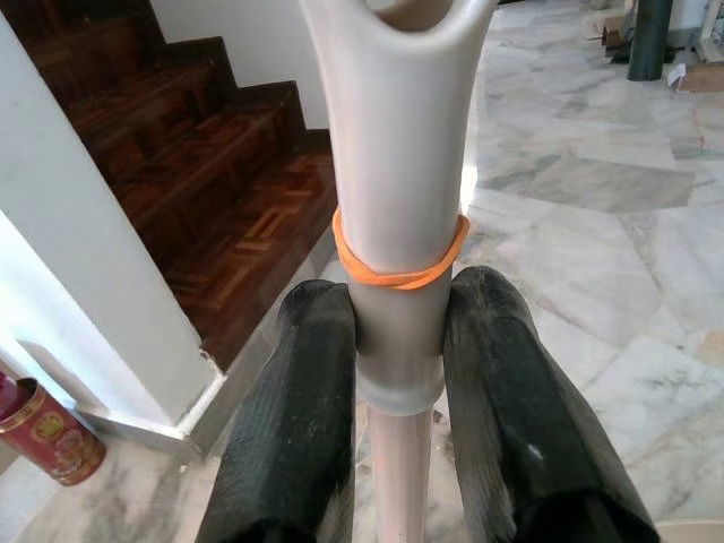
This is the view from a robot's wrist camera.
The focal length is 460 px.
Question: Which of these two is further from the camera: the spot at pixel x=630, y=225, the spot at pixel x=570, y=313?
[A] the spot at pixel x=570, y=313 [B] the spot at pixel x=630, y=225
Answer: [B]

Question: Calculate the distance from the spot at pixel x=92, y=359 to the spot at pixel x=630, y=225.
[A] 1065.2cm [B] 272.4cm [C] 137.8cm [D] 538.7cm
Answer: [C]

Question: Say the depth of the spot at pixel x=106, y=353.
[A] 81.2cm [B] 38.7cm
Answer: [A]

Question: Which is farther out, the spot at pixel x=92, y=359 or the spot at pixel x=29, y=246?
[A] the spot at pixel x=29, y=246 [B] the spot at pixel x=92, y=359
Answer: [B]

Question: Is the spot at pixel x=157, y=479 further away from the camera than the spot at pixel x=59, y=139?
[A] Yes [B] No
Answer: [A]

